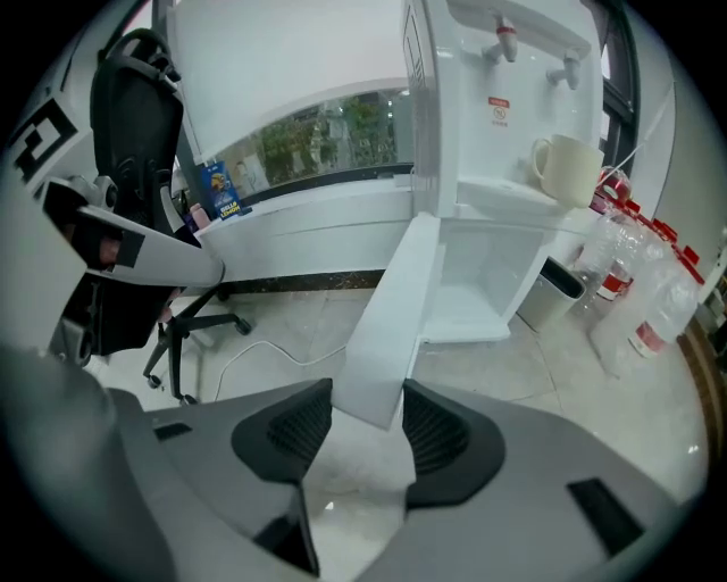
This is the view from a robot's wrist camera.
[INFO] distant one of the cabinet door at (386, 330), the spot at (449, 182): the spot at (449, 182)
[INFO] the cabinet door at (386, 330) distance from the spot at (496, 332): 20.2 inches
[INFO] the spot at (253, 151) camera distance: 26.7 inches
